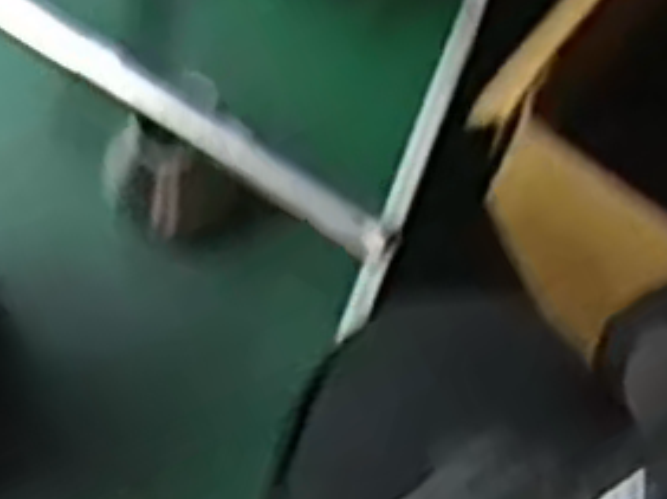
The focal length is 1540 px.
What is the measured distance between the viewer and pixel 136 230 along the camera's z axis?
652 mm

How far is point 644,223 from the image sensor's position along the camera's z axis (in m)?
0.663

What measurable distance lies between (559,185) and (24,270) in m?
0.231

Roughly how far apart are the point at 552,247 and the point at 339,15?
0.152 metres

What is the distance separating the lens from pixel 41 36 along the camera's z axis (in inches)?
24.39

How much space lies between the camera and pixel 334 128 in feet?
2.314

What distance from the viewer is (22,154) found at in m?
0.641

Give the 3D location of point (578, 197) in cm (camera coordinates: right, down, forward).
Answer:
(10.5, -2.3, 67.3)

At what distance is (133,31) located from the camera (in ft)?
2.237

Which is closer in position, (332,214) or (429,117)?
(332,214)

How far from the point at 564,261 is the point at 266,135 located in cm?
14.3

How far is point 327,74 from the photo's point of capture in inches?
28.20

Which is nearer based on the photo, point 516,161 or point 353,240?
point 353,240

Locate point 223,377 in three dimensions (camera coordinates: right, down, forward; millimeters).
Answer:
(-46, 53, 649)

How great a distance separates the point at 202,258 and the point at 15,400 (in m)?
0.099

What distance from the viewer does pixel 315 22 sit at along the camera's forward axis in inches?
28.69

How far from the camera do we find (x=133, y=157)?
0.619 metres

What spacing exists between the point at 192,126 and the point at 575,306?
0.633ft

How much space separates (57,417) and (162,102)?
0.135m

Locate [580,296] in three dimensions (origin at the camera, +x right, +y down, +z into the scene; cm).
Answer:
(10.8, 2.0, 68.6)
